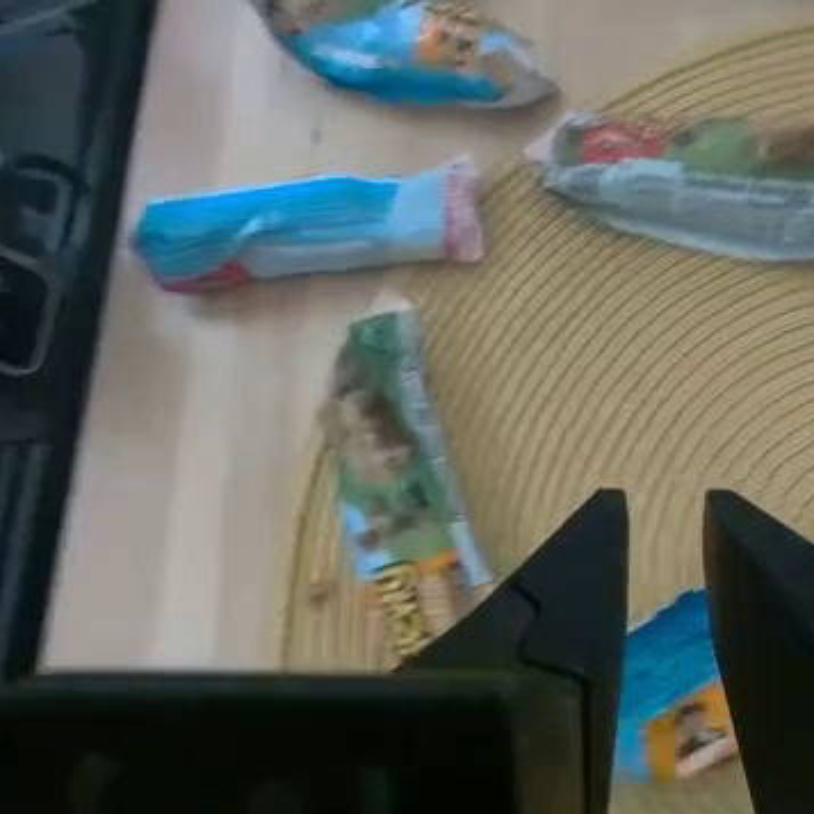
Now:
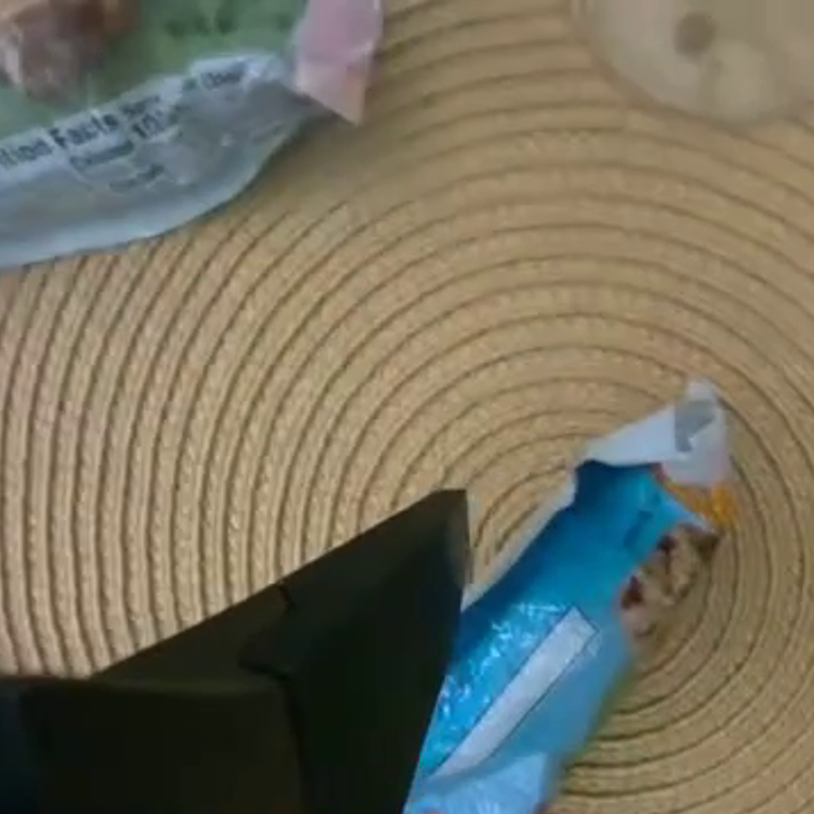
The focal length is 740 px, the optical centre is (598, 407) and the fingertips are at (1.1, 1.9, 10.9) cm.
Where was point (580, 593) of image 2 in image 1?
out of view
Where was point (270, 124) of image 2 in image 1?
out of view
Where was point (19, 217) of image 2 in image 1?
[688, 215]
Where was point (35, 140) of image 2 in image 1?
[741, 183]
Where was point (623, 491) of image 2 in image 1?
out of view
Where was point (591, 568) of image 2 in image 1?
out of view
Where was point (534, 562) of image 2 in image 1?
out of view
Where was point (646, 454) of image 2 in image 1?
out of view
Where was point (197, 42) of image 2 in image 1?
out of view
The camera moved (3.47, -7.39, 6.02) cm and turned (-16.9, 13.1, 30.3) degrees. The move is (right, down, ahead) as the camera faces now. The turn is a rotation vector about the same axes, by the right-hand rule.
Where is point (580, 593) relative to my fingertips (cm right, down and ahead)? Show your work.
Same point in image 1: out of view, so can't triangulate
Depth by eye ≈ 10.4 cm
Right of the camera = (x - centre x) × depth / focal length = (580 - 598) × 10.4 / 740 = -0.3 cm
Down from the camera = (y - centre y) × depth / focal length = (593 - 407) × 10.4 / 740 = 2.6 cm
Offset = (right, down, depth) - fingertips = (-0.3, 2.6, 10.4) - (1.1, 1.9, 10.9) = (-1.4, 0.7, -0.5) cm
Between the fingers? yes
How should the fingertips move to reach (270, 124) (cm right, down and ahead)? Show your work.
Same point in image 1: out of view, so can't triangulate
Depth by eye ≈ 11.6 cm
Right of the camera = (x - centre x) × depth / focal length = (270 - 598) × 11.6 / 740 = -5.1 cm
Down from the camera = (y - centre y) × depth / focal length = (124 - 407) × 11.6 / 740 = -4.4 cm
Offset = (right, down, depth) - fingertips = (-5.1, -4.4, 11.6) - (1.1, 1.9, 10.9) = (-6.2, -6.3, 0.7) cm
Between the fingers? no
